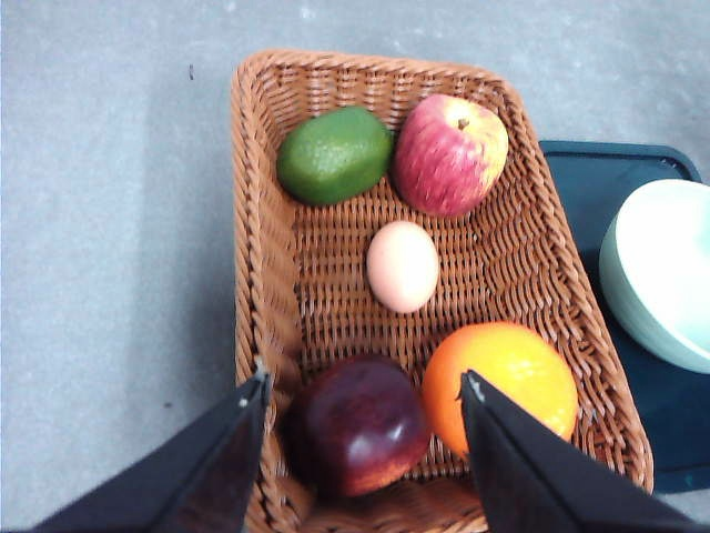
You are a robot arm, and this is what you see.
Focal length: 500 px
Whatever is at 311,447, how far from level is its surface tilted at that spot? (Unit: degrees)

57

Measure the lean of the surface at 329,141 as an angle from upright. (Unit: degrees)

74

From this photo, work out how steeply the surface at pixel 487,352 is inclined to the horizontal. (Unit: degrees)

24

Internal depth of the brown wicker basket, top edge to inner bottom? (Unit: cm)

5.4

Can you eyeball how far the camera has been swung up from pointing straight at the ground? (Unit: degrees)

30

